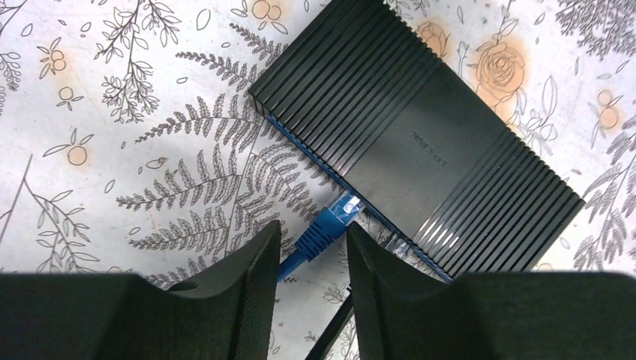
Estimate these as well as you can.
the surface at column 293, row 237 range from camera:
6.1 in.
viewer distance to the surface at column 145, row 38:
5.7 in.
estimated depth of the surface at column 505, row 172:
5.5 in.
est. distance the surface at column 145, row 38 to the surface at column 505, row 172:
6.7 in.
